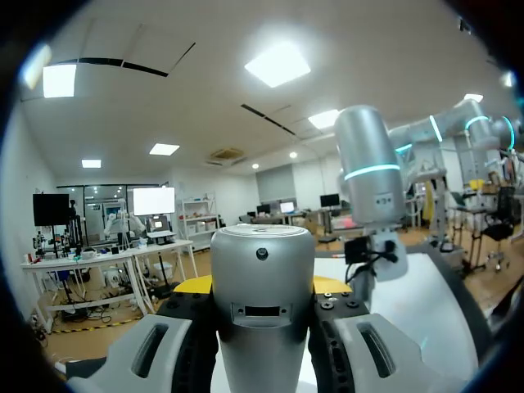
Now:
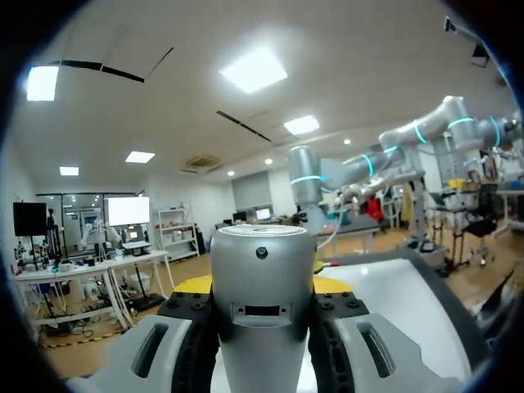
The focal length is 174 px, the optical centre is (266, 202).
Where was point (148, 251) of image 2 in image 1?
[172, 240]
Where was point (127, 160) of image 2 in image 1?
[151, 152]
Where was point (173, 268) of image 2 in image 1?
[197, 258]
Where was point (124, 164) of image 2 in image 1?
[148, 157]
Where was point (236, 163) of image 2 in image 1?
[260, 156]
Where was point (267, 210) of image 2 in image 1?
[291, 204]
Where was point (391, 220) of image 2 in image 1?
[413, 218]
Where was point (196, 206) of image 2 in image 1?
[220, 198]
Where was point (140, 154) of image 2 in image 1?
[164, 146]
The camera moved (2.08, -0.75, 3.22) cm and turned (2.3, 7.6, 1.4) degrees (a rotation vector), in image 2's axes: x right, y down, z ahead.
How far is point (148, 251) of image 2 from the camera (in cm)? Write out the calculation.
Same point in image 1: (172, 240)
Lens distortion: too large to triangulate
Depth by eye: about 178.4 cm
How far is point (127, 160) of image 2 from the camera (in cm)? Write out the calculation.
Same point in image 1: (151, 152)
Lens distortion: too large to triangulate
Depth by eye: about 281.5 cm
